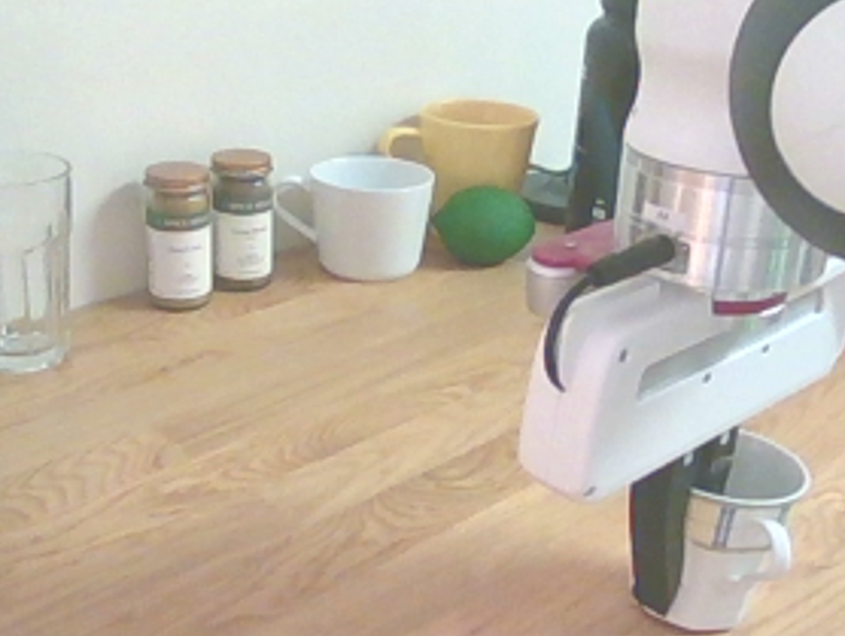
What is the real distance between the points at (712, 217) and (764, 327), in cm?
8.9
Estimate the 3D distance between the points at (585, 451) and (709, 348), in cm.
8.2
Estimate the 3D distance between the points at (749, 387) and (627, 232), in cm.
9.8
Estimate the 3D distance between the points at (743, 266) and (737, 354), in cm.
6.1
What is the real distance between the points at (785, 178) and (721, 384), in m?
0.176
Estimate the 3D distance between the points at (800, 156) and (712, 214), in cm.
11.6
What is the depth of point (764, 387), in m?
0.530
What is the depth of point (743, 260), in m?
0.453
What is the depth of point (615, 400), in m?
0.450
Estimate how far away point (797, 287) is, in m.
0.525
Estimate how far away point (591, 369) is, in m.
0.441
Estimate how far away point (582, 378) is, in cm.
44.5
